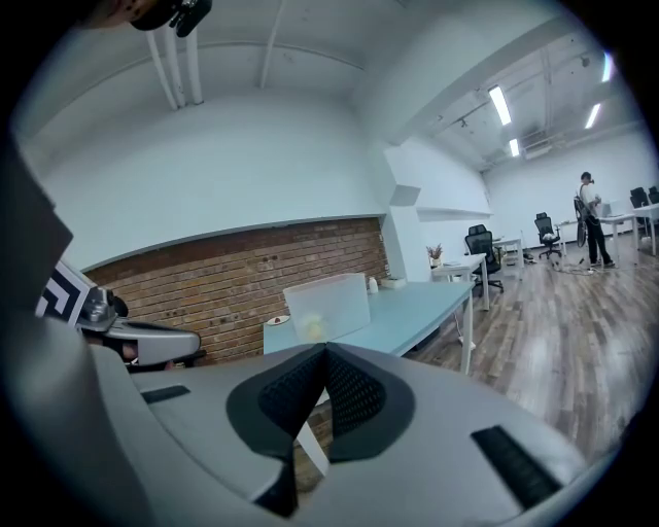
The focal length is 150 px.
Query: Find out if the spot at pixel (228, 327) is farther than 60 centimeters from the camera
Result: Yes
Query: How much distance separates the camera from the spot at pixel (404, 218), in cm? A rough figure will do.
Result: Around 140 centimeters
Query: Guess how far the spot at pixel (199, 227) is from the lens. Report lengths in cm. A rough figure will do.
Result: Around 79 centimeters
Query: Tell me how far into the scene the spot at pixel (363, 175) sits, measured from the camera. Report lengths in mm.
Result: Around 1341 millimeters
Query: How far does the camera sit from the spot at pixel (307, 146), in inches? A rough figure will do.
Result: Around 45 inches
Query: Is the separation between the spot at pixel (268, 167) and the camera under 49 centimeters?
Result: No
